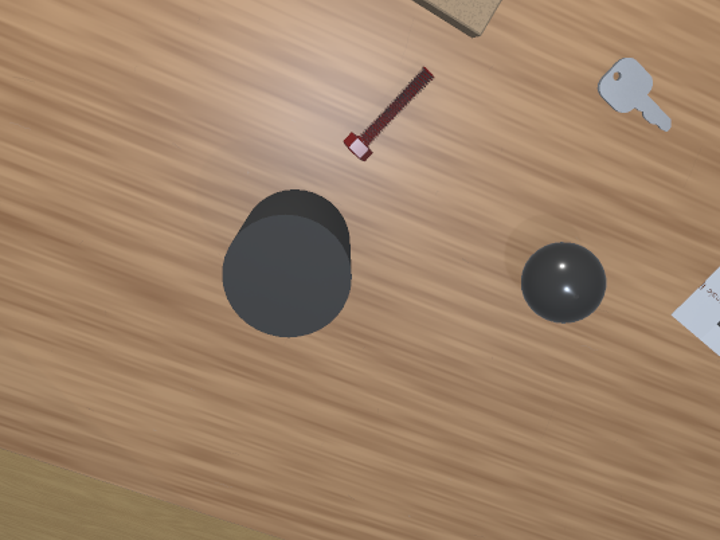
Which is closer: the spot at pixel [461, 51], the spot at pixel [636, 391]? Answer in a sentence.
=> Comparing how far the spot at pixel [461, 51] and the spot at pixel [636, 391] are from the camera, the nearer is the spot at pixel [461, 51].
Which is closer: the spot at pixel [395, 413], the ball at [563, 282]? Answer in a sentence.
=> Comparing how far the spot at pixel [395, 413] and the ball at [563, 282] are from the camera, the nearer is the ball at [563, 282].
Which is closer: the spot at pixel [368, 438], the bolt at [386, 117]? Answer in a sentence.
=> Comparing how far the spot at pixel [368, 438] and the bolt at [386, 117] are from the camera, the nearer is the bolt at [386, 117].
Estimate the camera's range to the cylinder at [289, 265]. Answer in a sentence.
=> In this image, the depth of the cylinder at [289, 265] is roughly 27cm.
